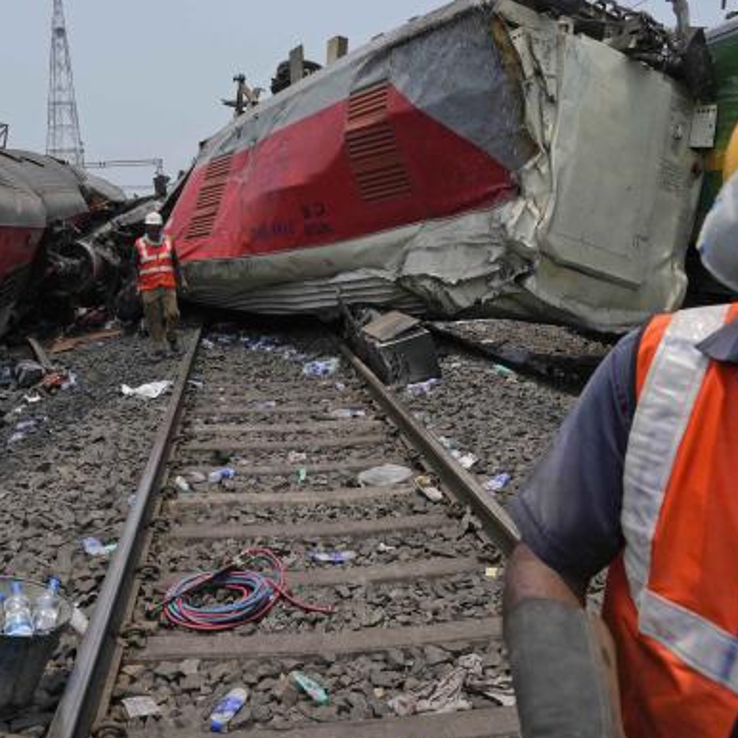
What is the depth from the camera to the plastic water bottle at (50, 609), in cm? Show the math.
Opposite edges: (47, 577), (54, 633)
Real size across the view ≈ 21.1 cm
Size in pixels = √((54 − 47)² + (633 − 577)²) = 56 px
Focal length ≈ 880 px
Depth = focal length × real size ÷ size in pixels = 880 × 21.1 ÷ 56 = 331.6 cm
